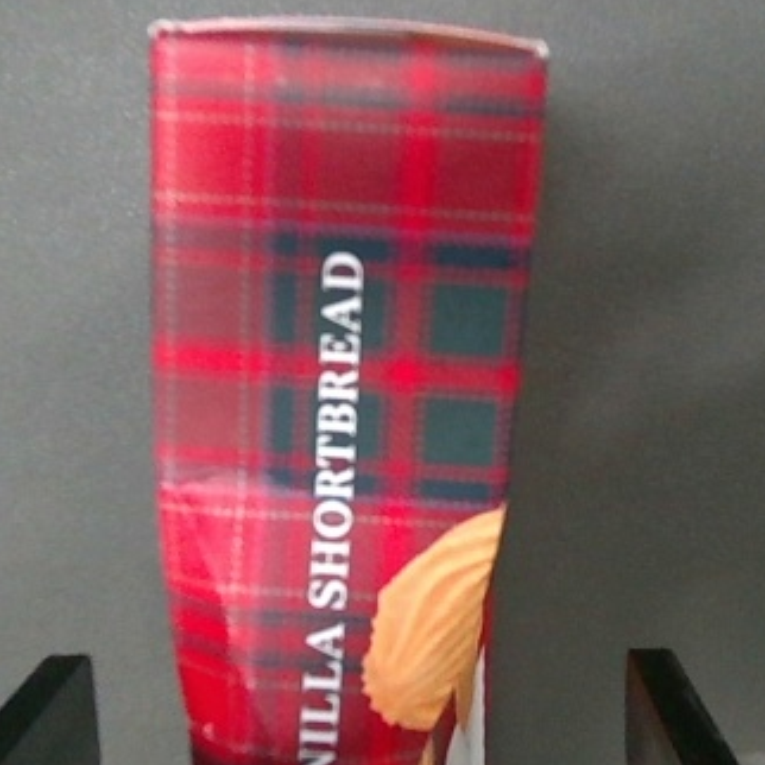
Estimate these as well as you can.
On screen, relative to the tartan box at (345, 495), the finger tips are lower.
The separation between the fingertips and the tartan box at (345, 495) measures 3 in.
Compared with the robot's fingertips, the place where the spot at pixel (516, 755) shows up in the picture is lower.
